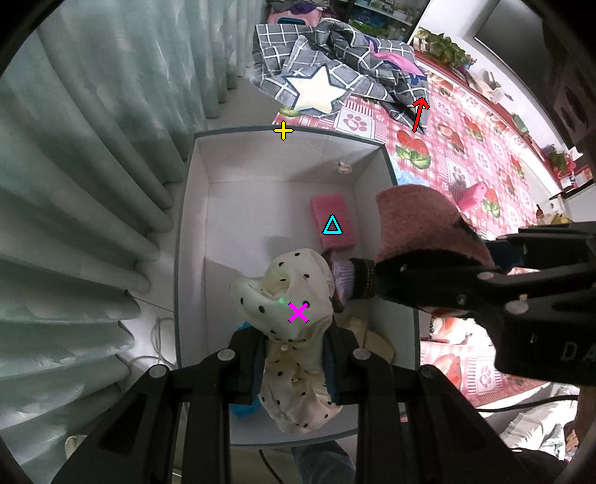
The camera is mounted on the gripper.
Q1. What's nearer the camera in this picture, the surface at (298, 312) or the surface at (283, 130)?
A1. the surface at (298, 312)

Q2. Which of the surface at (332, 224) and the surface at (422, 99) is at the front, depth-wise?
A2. the surface at (332, 224)

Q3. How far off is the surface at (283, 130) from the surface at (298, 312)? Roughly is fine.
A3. 188 mm

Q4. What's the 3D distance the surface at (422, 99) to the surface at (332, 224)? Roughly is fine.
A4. 352 mm

